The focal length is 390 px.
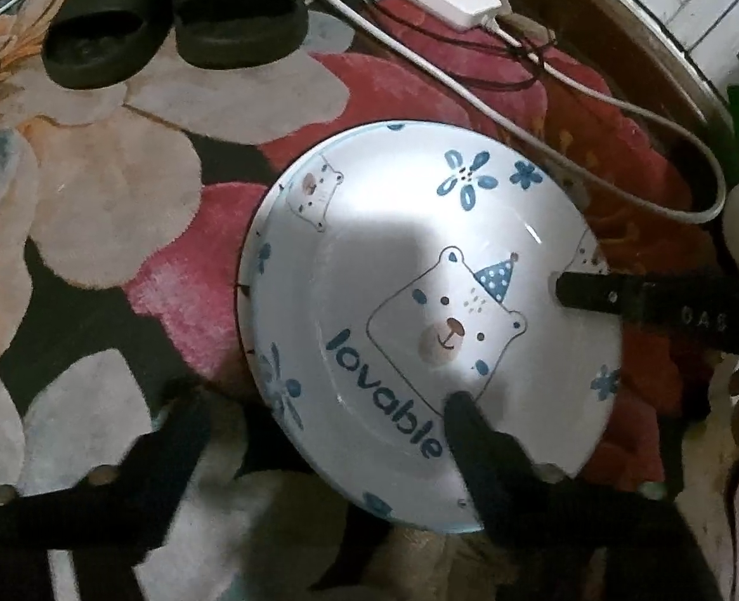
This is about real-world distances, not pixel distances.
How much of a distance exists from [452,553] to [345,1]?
1.343ft

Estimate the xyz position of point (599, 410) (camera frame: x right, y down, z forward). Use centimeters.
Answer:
(11.4, 5.3, 16.3)

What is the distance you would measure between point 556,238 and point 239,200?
0.174 meters

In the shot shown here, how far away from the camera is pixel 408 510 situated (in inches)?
5.09

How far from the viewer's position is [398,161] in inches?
7.16

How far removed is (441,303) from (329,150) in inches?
3.44

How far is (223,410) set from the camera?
162mm

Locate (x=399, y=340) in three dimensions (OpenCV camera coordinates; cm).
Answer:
(1.3, 1.8, 17.4)

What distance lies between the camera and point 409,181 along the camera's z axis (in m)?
0.188

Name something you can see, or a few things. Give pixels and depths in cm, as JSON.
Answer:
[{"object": "rug", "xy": [77, 226], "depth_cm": 16.3}, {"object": "white bear plate", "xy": [422, 267], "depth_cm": 18.8}]

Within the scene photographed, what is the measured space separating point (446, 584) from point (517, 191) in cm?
21.1

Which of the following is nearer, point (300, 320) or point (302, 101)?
point (300, 320)

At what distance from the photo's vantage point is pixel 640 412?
8.77 inches

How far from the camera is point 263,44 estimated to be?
0.684 feet

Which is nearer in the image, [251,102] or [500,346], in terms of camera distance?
[500,346]

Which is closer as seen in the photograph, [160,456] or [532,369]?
[160,456]

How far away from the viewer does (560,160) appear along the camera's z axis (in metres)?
0.236

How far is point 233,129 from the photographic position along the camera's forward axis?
8.03 inches
